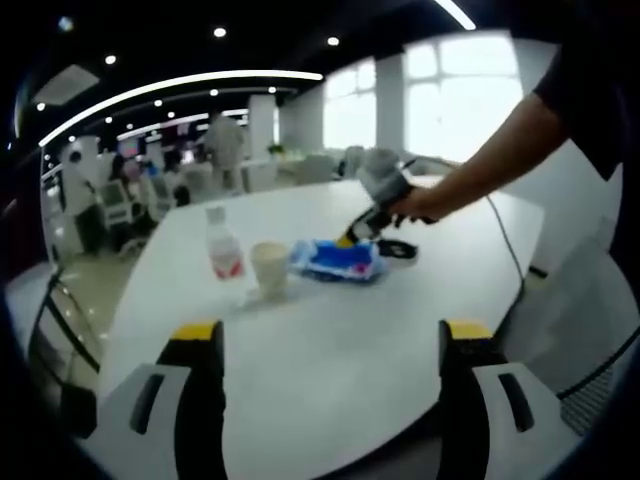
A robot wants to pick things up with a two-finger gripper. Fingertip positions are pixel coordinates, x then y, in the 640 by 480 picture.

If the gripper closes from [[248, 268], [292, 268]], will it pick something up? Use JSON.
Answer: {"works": true}

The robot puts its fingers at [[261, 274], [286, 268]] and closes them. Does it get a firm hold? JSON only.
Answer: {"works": false, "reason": "too_narrow"}

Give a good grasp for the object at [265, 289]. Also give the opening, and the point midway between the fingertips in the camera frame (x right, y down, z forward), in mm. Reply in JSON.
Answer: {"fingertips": [[247, 269], [294, 262]], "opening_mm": 86, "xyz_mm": [-99, 53, 361]}

